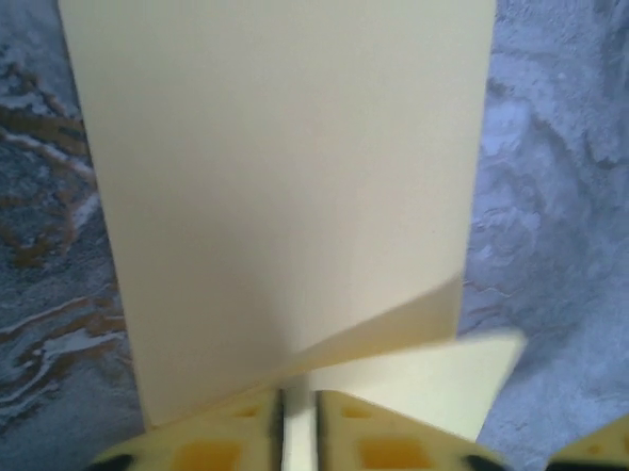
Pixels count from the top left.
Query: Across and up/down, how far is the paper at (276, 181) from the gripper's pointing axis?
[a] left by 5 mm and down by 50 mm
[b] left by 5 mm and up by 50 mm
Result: [b] left by 5 mm and up by 50 mm
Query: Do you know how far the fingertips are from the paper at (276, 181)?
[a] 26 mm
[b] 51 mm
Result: [b] 51 mm
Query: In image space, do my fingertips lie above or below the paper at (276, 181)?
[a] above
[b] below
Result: [b] below
